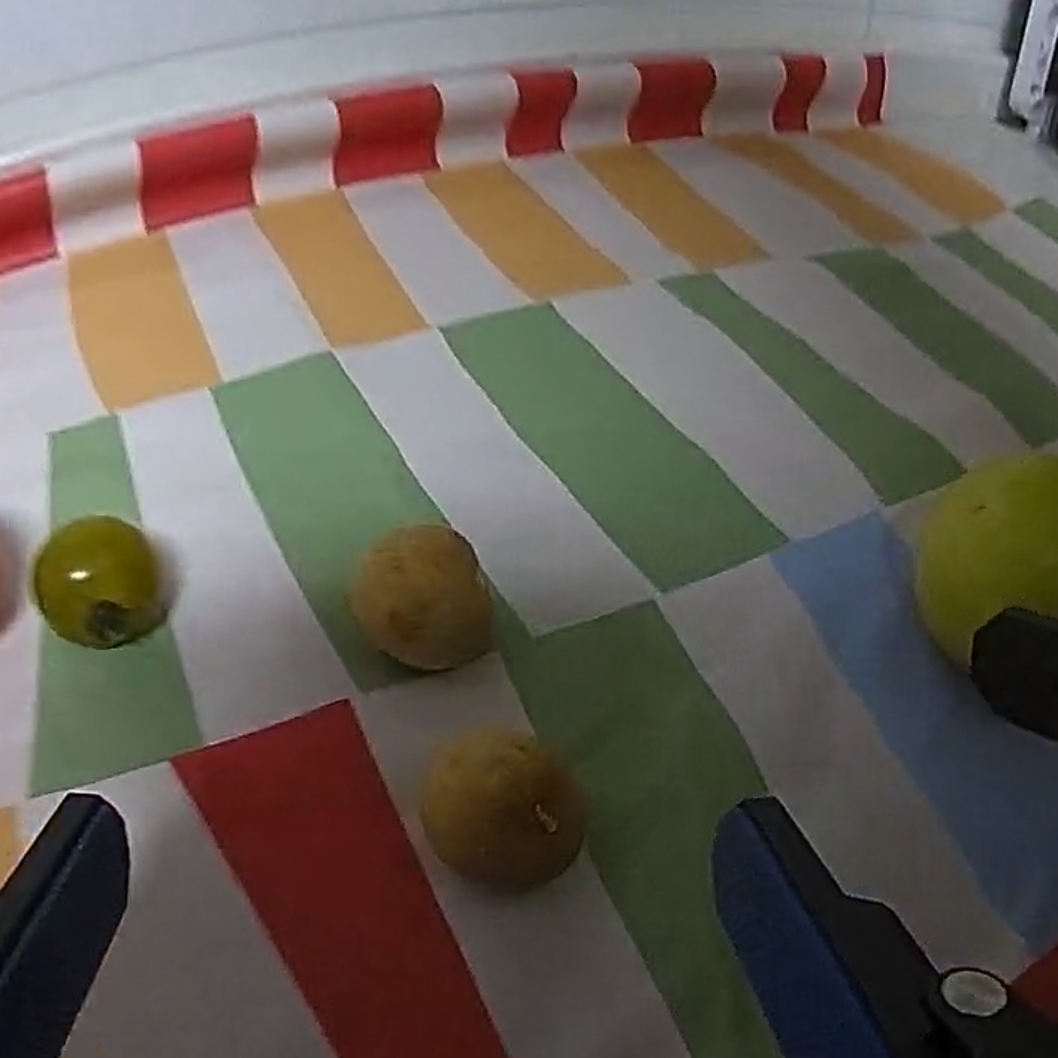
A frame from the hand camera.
(1) With the camera turned upside down around its lens axis, which side of the yellow-green fruit at x=1024, y=531 would the small brown round fruit at x=501, y=801 be on, left or right?
A. left
B. right
Solution: B.
(2) If a plate must go to the left of both the yellow-green fruit at x=1024, y=531 and the small brown round fruit at x=501, y=801 in the image, which one must it go beside, the yellow-green fruit at x=1024, y=531 or the small brown round fruit at x=501, y=801?
A. the yellow-green fruit
B. the small brown round fruit
Solution: B.
(3) If you cropped rows off the top of the photo one at a time, which of the small brown round fruit at x=501, y=801 or the yellow-green fruit at x=1024, y=531 would disappear first?
A. the small brown round fruit
B. the yellow-green fruit
Solution: B.
(4) If a gradient fades the image to black at its top edge, which of the small brown round fruit at x=501, y=801 or the yellow-green fruit at x=1024, y=531 would be dimmed more?
A. the yellow-green fruit
B. the small brown round fruit
Solution: A.
